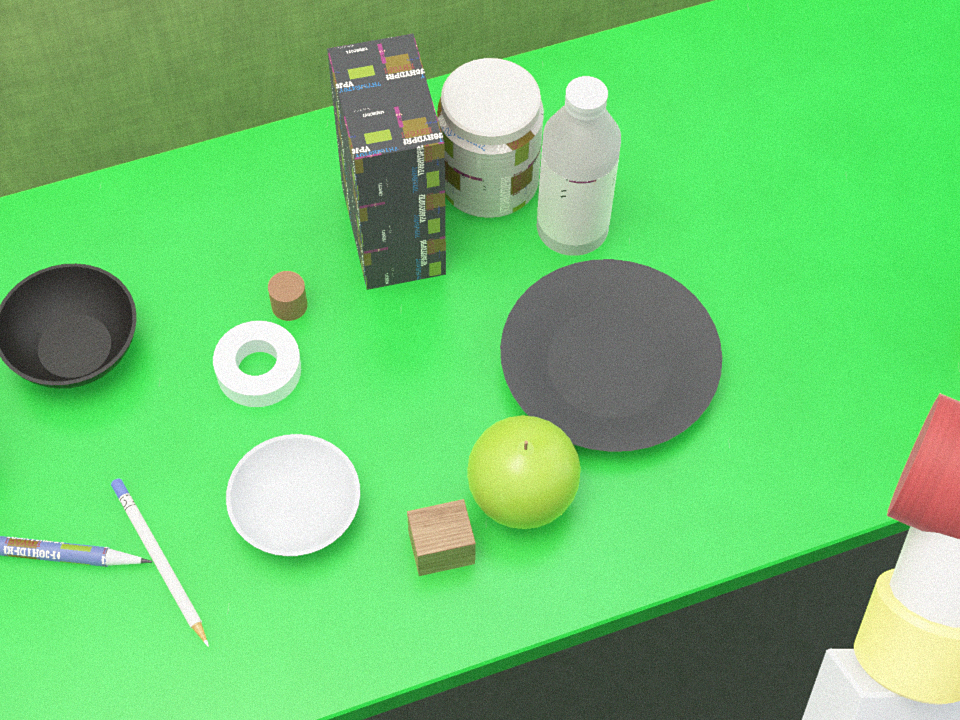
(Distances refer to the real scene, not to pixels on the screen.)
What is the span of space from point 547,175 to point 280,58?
0.466m

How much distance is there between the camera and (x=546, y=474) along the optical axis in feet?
3.674

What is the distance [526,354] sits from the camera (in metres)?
1.234

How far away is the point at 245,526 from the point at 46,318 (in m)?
0.245

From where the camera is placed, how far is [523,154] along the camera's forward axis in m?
1.245

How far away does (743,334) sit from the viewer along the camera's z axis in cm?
125.9

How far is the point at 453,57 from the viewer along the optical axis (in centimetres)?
167.7

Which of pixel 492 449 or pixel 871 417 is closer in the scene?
pixel 492 449

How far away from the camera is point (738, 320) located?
1.265 m

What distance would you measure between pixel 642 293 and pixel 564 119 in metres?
0.163

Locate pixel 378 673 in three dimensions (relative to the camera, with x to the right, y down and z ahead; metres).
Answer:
(-0.070, 0.217, 1.120)

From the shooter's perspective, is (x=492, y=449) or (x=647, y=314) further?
(x=647, y=314)

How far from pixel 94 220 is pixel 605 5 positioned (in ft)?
2.112

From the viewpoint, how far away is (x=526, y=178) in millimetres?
1278

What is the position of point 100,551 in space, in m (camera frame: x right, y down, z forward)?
(-0.270, 0.136, 1.147)

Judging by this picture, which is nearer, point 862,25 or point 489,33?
point 862,25

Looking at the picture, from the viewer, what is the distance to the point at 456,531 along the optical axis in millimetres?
1132

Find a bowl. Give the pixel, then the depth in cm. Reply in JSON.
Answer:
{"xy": [293, 495], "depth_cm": 118.2}
